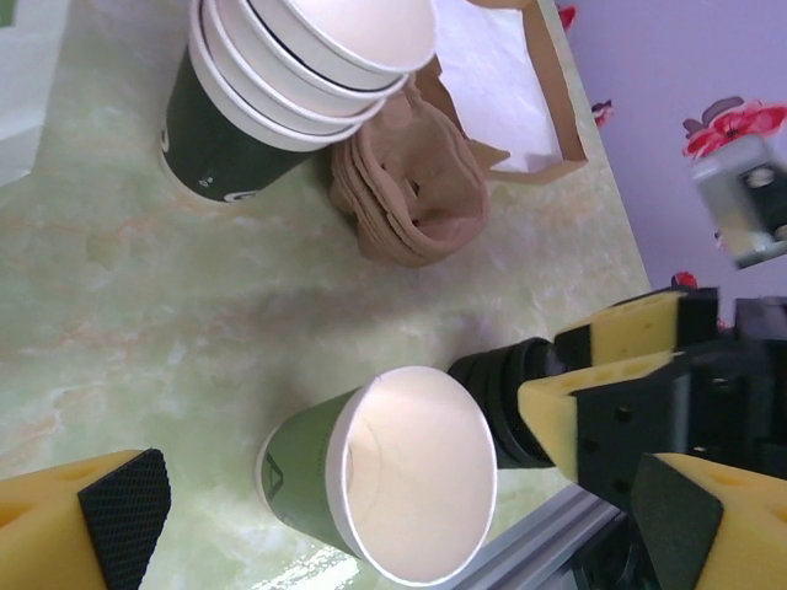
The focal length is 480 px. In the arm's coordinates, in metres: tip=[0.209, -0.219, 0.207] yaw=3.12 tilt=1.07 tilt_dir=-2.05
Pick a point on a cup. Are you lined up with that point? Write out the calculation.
Cup: pixel (381, 472)
Where the gripper would land if it went straight down: (151, 472)
Gap right in the image: about 0.117 m
Gap up in the image: about 0.005 m
Image right, in the arm's axes = (cos(yaw), sin(yaw)) = (cos(3.12), sin(3.12)) = (-1.000, 0.022)
Image up, in the arm's axes = (-sin(yaw), cos(yaw)) = (-0.022, -1.000)
Move = gap right * image right + gap up * image up = 0.117 * (-1.000, 0.022) + 0.005 * (-0.022, -1.000) = (-0.117, -0.002) m
Goal = tip + move = (0.209, -0.219) + (-0.117, -0.002) = (0.092, -0.221) m
Length of the move = sqrt((-0.117)^2 + (-0.002)^2) = 0.117 m
Lined up (within 0.02 m)? 0.117 >= 0.02, so no
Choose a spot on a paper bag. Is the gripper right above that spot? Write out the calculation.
Paper bag: pixel (31, 23)
Where the gripper would land if it went straight down: (151, 472)
Gap right in the image: about -0.089 m
Gap up in the image: about 0.127 m
Image right, in the arm's axes = (cos(yaw), sin(yaw)) = (cos(3.12), sin(3.12)) = (-1.000, 0.022)
Image up, in the arm's axes = (-sin(yaw), cos(yaw)) = (-0.022, -1.000)
Move = gap right * image right + gap up * image up = -0.089 * (-1.000, 0.022) + 0.127 * (-0.022, -1.000) = (0.086, -0.129) m
Goal = tip + move = (0.209, -0.219) + (0.086, -0.129) = (0.295, -0.348) m
Length of the move = sqrt(0.086^2 + (-0.129)^2) = 0.155 m
Lined up (within 0.02 m)? 0.155 >= 0.02, so no
